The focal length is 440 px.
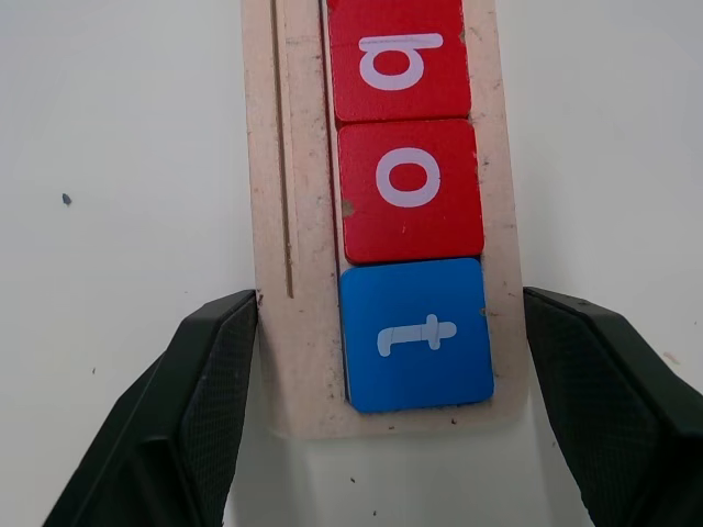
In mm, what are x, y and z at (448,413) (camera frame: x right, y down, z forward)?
(23, 34, 97)

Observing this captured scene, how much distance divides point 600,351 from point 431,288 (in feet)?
0.116

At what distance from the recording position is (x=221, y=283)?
0.112 meters

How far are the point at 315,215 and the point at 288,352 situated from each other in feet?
0.106

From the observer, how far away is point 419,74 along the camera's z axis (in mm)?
99

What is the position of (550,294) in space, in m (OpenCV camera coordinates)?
(0.044, 0.006, 0.092)

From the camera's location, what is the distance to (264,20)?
104mm

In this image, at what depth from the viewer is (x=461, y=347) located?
9.4 centimetres

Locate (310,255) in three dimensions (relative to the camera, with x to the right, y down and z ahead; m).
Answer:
(-0.008, -0.002, 0.100)

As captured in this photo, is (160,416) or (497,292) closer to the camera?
(160,416)

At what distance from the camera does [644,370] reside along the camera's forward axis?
0.213ft

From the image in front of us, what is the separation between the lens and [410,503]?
105mm

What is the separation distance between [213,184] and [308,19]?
0.047 meters

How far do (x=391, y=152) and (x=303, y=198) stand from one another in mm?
23

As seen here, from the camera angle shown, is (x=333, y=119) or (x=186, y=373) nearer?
(x=186, y=373)

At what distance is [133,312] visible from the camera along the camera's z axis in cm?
11.1

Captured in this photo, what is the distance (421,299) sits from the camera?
0.312ft

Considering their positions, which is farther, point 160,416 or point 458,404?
point 458,404

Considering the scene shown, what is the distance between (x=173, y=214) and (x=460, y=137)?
0.075 m

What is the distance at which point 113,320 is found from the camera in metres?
0.110

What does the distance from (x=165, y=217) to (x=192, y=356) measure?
56 millimetres
